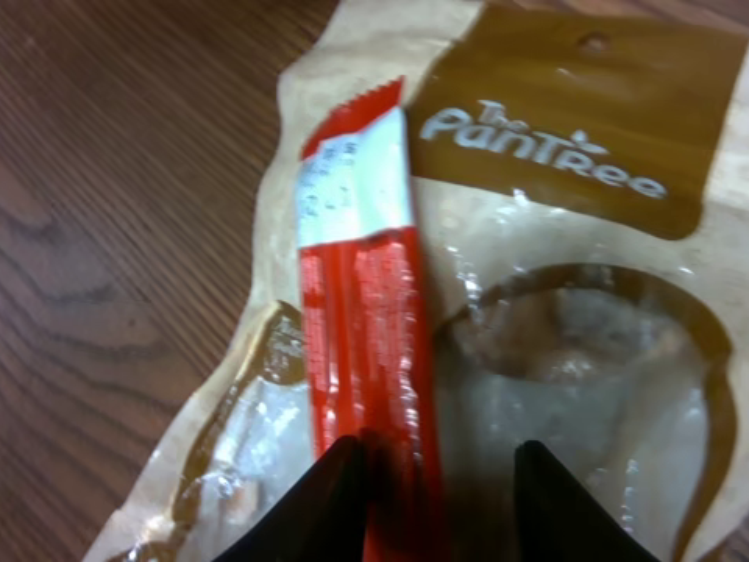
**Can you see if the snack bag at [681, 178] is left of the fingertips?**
no

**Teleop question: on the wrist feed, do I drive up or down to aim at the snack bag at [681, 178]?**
up

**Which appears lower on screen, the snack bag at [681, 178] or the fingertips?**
the fingertips

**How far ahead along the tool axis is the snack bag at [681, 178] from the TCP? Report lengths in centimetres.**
around 3.1 cm

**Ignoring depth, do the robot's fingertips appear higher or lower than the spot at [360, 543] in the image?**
higher

